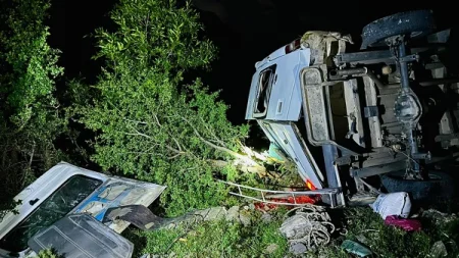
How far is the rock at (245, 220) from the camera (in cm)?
509.0
